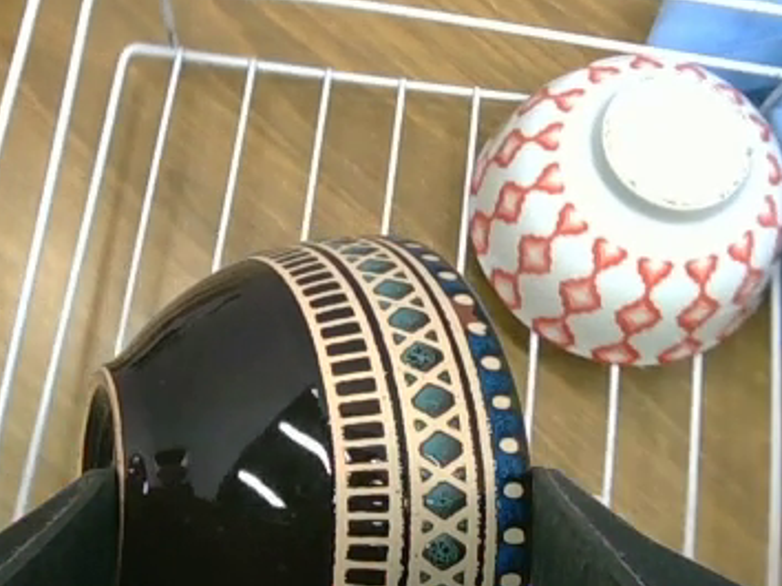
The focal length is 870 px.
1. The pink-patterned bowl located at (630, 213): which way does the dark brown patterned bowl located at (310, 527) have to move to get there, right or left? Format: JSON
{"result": "right"}
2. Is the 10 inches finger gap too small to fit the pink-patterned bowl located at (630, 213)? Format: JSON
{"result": false}
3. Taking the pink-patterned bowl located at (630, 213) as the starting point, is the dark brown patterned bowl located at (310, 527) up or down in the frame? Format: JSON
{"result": "down"}
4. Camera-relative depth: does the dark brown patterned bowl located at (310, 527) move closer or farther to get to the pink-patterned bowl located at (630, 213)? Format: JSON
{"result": "farther"}
